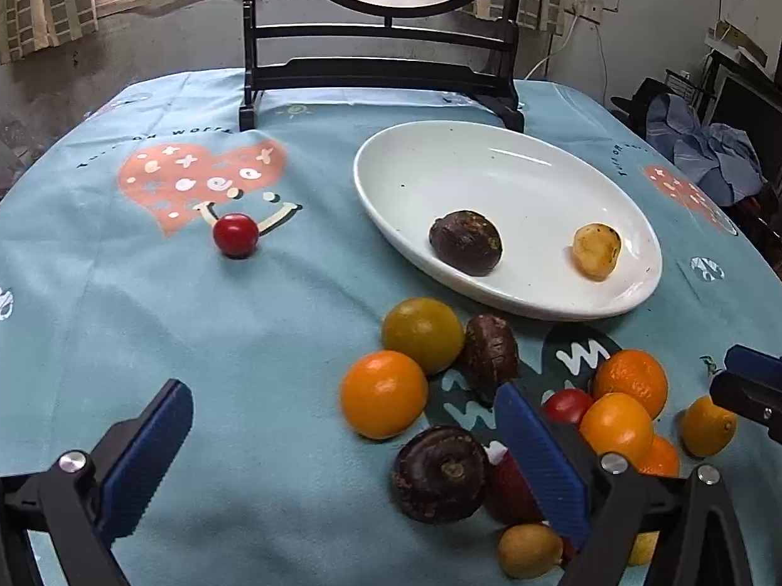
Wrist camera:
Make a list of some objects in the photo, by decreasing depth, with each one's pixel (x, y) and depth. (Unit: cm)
white oval plate: [536, 193]; 32.1 cm
red cherry tomato: [236, 235]; 24.1 cm
dark brown round fruit: [465, 240]; 22.2 cm
small brown potato: [597, 247]; 22.2 cm
dark brown round fruit: [489, 359]; 16.1 cm
red cherry tomato: [568, 405]; 15.1 cm
orange fruit: [383, 393]; 15.1 cm
orange fruit: [636, 373]; 15.0 cm
dark brown round fruit: [440, 475]; 13.4 cm
orange fruit: [617, 422]; 11.5 cm
small brown potato: [530, 551]; 10.5 cm

